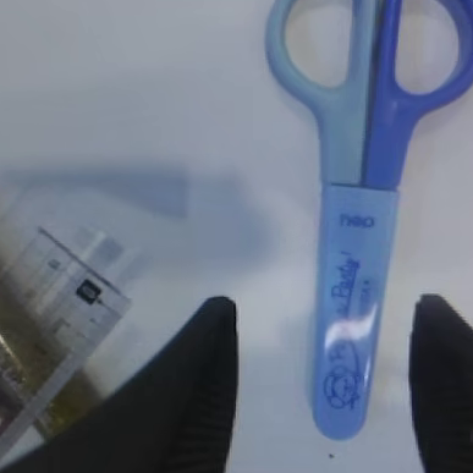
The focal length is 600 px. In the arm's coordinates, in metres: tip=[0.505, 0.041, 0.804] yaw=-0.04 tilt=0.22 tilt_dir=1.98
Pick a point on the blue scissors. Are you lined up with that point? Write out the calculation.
Blue scissors: pixel (362, 187)
Going straight down, the gripper lands at: (337, 293)
Offset right in the picture ≈ 0.006 m
Offset up in the picture ≈ 0.027 m
Picture right, in the arm's axes = (cos(yaw), sin(yaw)) = (cos(-0.04), sin(-0.04)) = (0.999, -0.040)
Picture up, in the arm's axes = (-sin(yaw), cos(yaw)) = (0.040, 0.999)
Move = offset right × picture right + offset up × picture up = 0.006 × (0.999, -0.040) + 0.027 × (0.040, 0.999) = (0.007, 0.027) m
New position = tip + move = (0.505, 0.041) + (0.007, 0.027) = (0.512, 0.068) m
Length of the move = √(0.007² + 0.027²) = 0.028 m
Lined up (within 0.02 m)? 0.028 ≥ 0.02, so no
